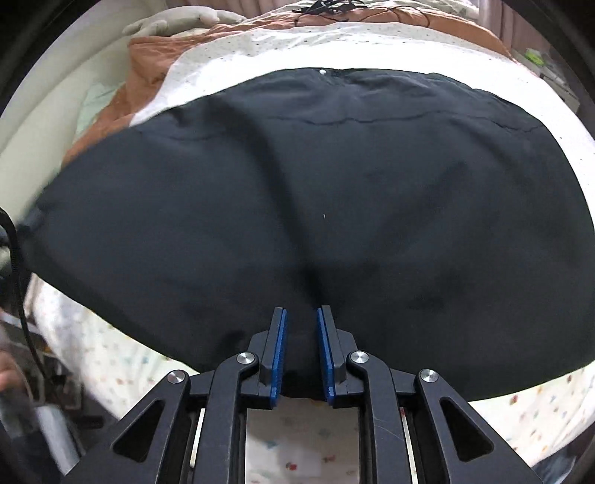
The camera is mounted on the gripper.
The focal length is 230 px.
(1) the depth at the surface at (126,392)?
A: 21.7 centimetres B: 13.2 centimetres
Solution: B
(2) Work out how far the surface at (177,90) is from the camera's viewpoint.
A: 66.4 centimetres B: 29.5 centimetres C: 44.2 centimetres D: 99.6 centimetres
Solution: C
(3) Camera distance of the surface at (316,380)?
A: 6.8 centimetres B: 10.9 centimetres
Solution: B
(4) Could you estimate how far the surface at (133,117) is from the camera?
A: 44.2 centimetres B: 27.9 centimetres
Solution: A
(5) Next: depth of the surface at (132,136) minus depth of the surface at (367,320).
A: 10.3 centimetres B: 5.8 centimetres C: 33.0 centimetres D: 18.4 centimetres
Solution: A
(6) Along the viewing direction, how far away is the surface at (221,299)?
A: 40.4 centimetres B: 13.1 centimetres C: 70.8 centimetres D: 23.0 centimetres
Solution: B
